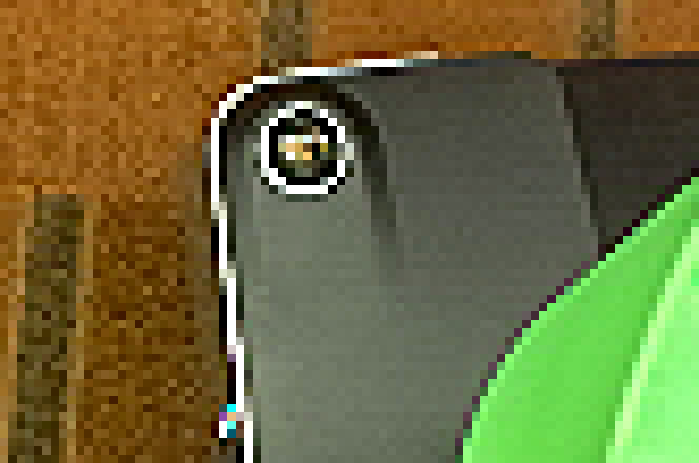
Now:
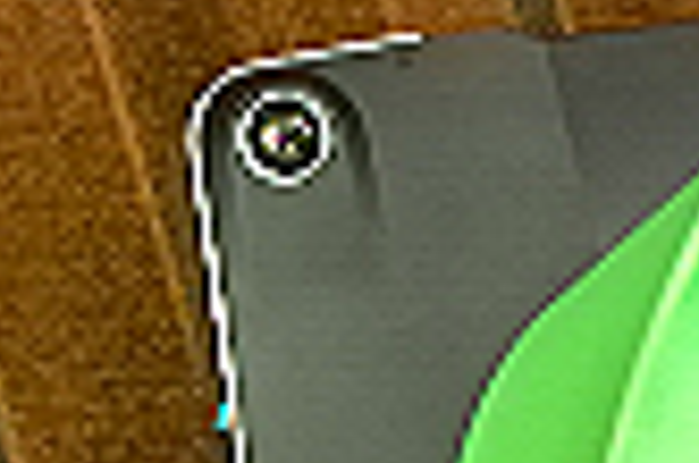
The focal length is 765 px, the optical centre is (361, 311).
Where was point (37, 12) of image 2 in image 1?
hidden
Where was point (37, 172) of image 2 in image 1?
[175, 381]
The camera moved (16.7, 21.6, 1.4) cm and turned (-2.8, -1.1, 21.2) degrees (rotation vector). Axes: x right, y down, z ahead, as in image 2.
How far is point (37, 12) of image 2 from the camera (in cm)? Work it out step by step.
Same point in image 1: hidden, so can't triangulate
Depth by eye ≈ 71.4 cm
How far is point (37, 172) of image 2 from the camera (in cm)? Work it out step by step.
Same point in image 1: (175, 381)
Lens distortion: small
Corrected for the turn = (175, 381) rotated by (2.8, 1.1, -21.2) degrees = (222, 403)
Parallax in y = 403 - 172 = 231 px
Pixels from centre = 403 - 311 = 92 px
Depth = (focal length × move down - pixels from centre × move ahead) / parallax = (765 × 21.6 - 92 × 1.4) / 231 = (16524 - 128.8) / 231 = 16395.2 / 231 = 71.0 cm
